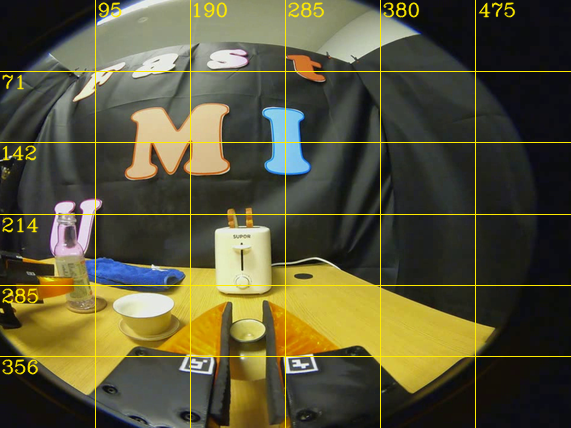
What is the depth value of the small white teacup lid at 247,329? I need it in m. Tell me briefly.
Approximately 0.111 m.
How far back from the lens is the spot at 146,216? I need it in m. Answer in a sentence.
The spot at 146,216 sits about 0.585 m away.
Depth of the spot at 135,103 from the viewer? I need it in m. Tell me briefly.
Around 0.507 m.
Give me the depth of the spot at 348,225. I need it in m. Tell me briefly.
0.754 m, roughly.
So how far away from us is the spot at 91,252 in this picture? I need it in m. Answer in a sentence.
That's 0.503 m.
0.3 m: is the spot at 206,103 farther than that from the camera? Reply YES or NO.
YES
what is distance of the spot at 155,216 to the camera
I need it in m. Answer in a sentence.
It's 0.595 m away.
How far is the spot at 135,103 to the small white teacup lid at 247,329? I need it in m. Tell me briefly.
Somewhere around 0.949 m.
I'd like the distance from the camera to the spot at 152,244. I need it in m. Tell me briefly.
Depth: 0.602 m.
